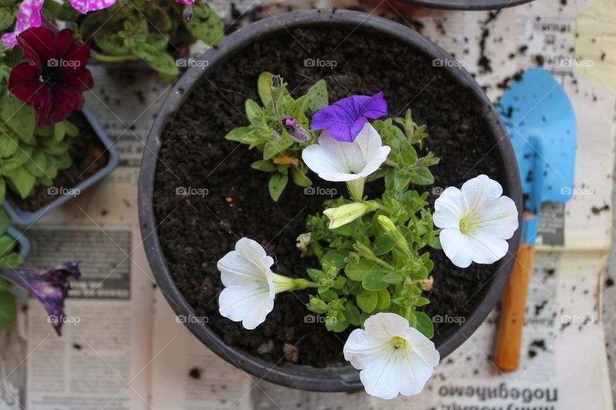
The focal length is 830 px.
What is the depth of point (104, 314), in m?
0.745
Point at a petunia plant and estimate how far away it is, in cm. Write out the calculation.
Location: (362, 229)
Edges: (277, 75), (428, 378)
Span in the image = sqrt((428 - 277)^2 + (378 - 75)^2) = 339 px
Physical span: about 22.8 cm
Depth = focal length * physical span / span in the image = 830 * 22.8 / 339 = 55.8 cm
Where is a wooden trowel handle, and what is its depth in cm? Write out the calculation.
Location: (513, 311)
Edges: (503, 370), (525, 243)
Span in the image = sqrt((525 - 503)^2 + (370 - 243)^2) = 129 px
Physical span: about 11.3 cm
Depth = focal length * physical span / span in the image = 830 * 11.3 / 129 = 72.7 cm
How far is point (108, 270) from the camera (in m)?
0.745
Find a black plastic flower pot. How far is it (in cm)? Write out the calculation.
Location: (239, 49)
Edges: (197, 336), (434, 43)
Span in the image = sqrt((434 - 197)^2 + (336 - 43)^2) = 377 px
Physical span: about 27.9 cm
Depth = focal length * physical span / span in the image = 830 * 27.9 / 377 = 61.4 cm
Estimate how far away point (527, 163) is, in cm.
73.3
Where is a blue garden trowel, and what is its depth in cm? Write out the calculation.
Location: (541, 183)
Edges: (511, 370), (549, 73)
Span in the image = sqrt((549 - 511)^2 + (370 - 73)^2) = 299 px
Physical span: about 26.6 cm
Depth = focal length * physical span / span in the image = 830 * 26.6 / 299 = 73.8 cm
